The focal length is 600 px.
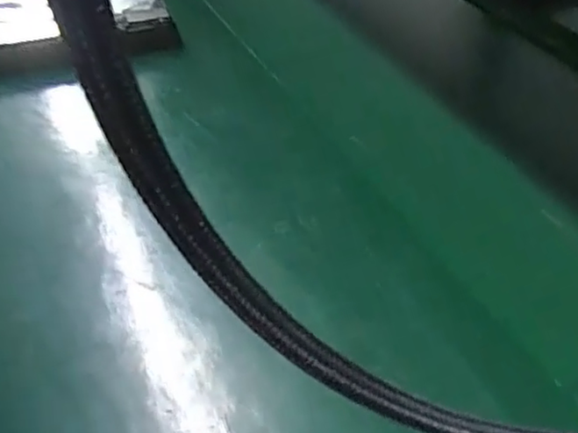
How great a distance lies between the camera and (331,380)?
0.097 meters

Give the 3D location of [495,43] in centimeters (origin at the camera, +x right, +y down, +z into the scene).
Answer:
(33.8, -28.0, 93.1)

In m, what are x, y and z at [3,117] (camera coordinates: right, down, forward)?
(-0.230, -0.081, 0.558)

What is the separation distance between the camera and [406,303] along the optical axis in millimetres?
368

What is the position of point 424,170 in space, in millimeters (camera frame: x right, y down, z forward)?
(111, -36, 464)

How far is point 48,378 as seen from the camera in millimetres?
360

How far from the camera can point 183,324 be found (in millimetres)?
374

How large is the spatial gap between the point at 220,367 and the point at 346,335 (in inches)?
2.97

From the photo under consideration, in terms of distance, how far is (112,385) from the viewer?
0.347 meters

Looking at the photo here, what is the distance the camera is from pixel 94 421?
33.6 cm

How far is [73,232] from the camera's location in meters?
0.439

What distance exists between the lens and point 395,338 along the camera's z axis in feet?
1.165

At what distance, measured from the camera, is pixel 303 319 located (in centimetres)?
37.9
